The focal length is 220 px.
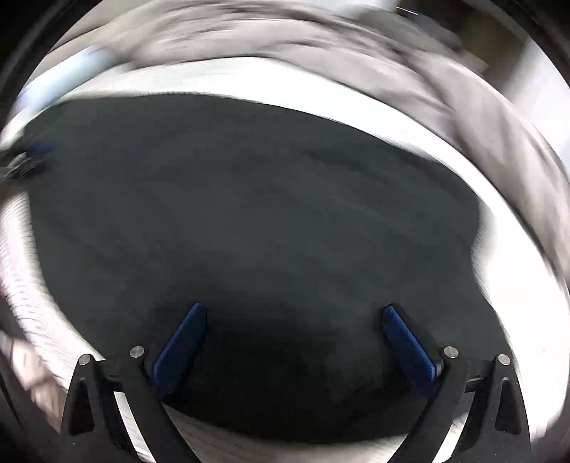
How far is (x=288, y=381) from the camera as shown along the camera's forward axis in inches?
3.71

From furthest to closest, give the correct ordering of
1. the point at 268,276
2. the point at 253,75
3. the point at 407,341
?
the point at 253,75 > the point at 268,276 > the point at 407,341

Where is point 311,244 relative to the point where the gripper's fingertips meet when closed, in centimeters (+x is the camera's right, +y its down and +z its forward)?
(1.1, -3.6, 0.1)

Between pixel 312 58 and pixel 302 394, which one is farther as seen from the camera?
pixel 312 58

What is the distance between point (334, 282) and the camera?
0.398 feet

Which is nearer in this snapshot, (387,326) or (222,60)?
(387,326)

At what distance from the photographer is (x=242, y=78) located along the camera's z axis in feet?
0.97

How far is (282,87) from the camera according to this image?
28.7 cm

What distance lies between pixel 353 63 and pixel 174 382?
551 mm

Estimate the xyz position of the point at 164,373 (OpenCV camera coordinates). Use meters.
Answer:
(-0.045, 0.047, 0.058)

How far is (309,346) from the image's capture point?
0.342 ft

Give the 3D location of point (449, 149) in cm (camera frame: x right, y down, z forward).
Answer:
(29.4, -17.3, 30.2)

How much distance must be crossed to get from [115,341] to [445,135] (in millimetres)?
554

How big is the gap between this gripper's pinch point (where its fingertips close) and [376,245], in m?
0.07

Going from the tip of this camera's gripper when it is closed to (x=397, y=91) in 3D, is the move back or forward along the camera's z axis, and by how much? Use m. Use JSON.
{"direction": "forward", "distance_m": 0.199}

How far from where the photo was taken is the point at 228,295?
111mm

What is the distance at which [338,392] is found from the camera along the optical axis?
92 mm

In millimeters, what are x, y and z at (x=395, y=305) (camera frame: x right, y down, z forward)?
(56, 34, 106)

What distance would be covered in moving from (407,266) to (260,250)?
0.315ft

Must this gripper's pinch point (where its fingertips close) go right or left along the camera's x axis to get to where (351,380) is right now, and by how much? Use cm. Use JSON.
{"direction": "right", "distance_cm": 3.0}

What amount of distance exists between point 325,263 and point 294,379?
0.07m

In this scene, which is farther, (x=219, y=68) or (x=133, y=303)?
(x=219, y=68)

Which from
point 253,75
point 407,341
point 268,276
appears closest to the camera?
point 407,341

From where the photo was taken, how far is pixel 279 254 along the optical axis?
0.411ft

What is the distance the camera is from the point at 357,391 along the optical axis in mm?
91

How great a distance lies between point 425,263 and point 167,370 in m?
0.16

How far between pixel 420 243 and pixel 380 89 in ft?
1.25
